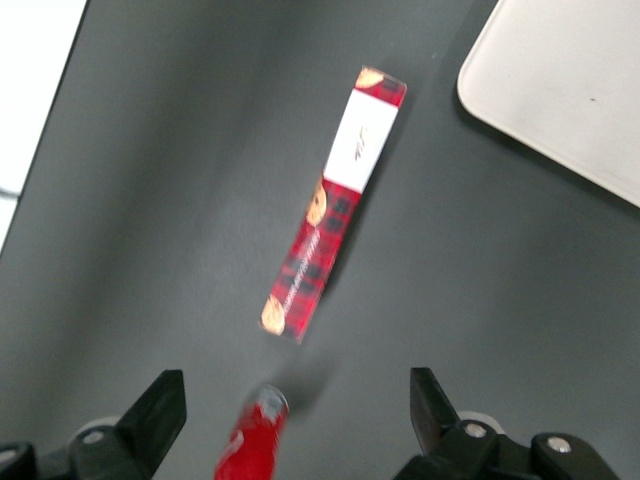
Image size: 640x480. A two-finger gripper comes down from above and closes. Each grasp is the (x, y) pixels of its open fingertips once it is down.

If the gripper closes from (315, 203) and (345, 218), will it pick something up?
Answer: No

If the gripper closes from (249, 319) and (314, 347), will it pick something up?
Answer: No

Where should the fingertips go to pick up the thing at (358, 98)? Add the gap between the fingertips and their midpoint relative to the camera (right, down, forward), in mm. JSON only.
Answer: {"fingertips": [[300, 198], [360, 223]], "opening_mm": 58, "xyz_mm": [7, -31, 348]}

